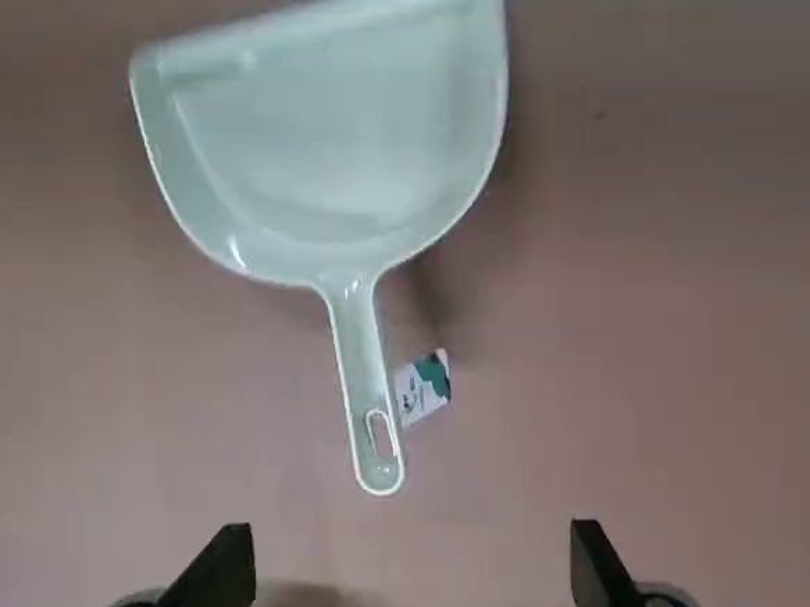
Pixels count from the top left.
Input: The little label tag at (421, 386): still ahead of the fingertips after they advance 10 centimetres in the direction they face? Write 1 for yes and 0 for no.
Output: 1
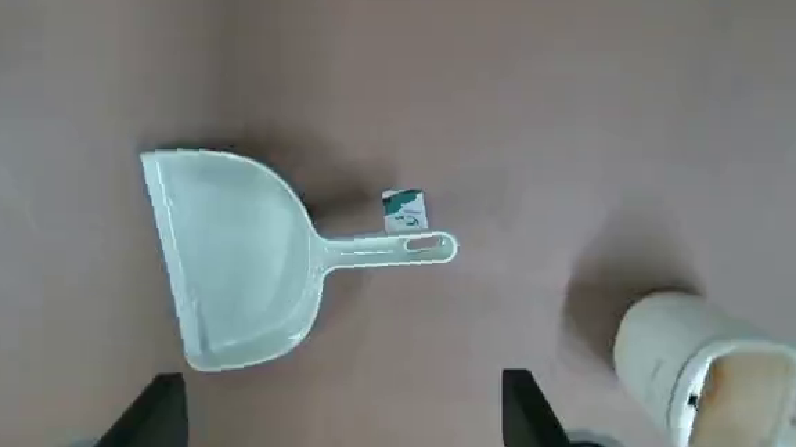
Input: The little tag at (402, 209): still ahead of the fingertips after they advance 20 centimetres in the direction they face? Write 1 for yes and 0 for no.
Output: 1
